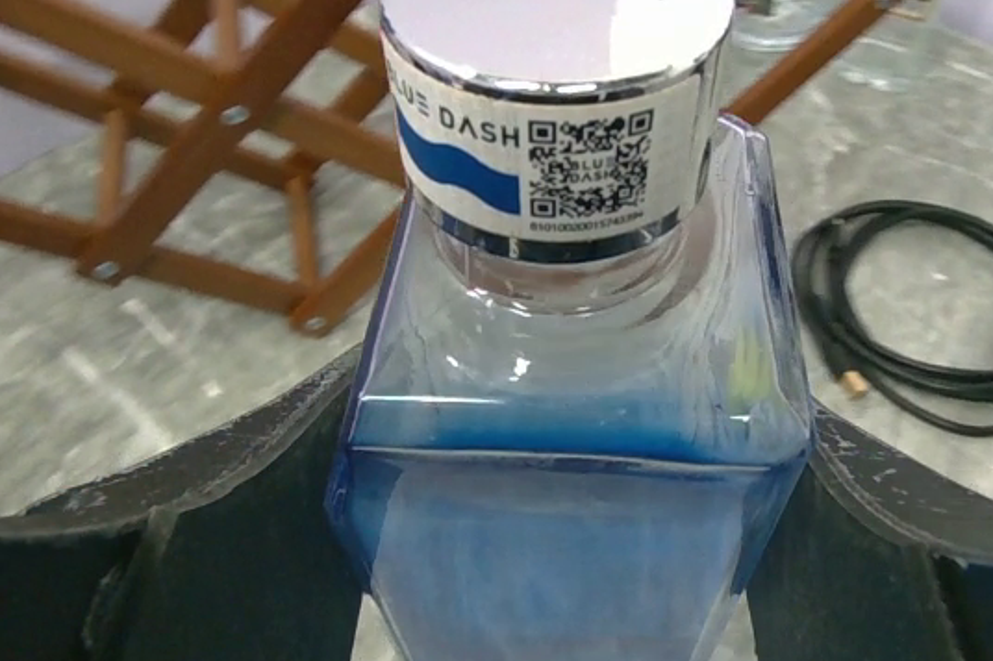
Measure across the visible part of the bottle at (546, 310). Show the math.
Actual size ~ 5.0 cm
Edges: (381, 293), (797, 337)
Size in the image = sqrt((797 - 381)**2 + (337 - 293)**2) = 418 px
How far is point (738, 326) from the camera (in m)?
0.094
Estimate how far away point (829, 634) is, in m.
0.082
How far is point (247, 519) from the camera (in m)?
0.082
